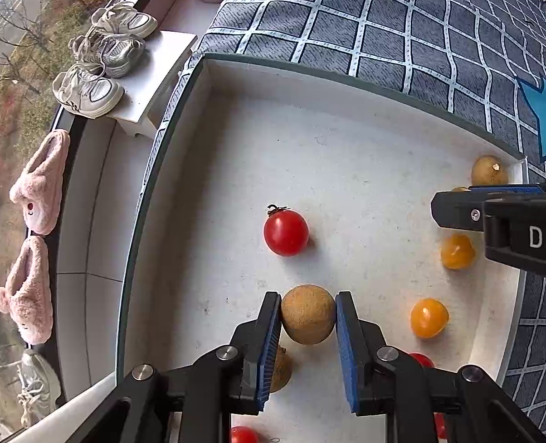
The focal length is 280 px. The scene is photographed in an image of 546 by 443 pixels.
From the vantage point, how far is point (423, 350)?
5.37 inches

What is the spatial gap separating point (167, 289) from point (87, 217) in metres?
0.73

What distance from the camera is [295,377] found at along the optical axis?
13.5cm

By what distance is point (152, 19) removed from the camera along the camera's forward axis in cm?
54.4

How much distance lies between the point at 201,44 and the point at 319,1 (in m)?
0.10

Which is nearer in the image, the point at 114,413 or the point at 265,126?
the point at 114,413

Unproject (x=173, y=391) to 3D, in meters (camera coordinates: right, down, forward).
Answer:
(-0.029, 0.046, 0.064)

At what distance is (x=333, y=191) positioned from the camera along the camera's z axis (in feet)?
0.49

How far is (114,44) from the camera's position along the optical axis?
50.0cm

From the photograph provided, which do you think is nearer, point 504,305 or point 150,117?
point 504,305

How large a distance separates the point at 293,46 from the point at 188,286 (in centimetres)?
16.9

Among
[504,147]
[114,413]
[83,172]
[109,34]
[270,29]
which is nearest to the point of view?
[114,413]

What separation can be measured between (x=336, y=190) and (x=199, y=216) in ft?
0.25

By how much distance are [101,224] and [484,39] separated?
0.91 m

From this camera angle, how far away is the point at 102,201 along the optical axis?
722mm

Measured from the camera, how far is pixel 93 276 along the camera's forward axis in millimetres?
696

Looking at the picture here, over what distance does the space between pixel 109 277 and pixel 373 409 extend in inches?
32.28

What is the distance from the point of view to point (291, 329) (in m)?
0.11

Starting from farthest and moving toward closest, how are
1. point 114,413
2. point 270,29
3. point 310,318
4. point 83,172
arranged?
point 83,172, point 270,29, point 310,318, point 114,413

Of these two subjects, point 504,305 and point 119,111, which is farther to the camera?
point 119,111

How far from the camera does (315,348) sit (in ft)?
0.45

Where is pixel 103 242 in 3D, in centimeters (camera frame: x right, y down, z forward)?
(-49.7, 5.6, 70.8)

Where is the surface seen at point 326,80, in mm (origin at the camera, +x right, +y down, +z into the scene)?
(26, -74, 132)
